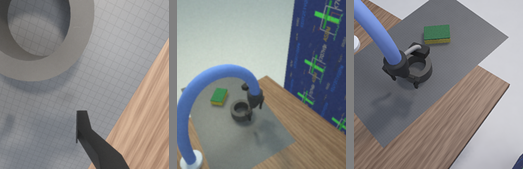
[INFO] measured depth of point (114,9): 14.9 cm.
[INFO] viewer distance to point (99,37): 15.7 cm.
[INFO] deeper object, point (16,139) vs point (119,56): Point (16,139).
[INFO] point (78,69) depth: 16.8 cm.
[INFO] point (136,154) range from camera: 21.4 cm.
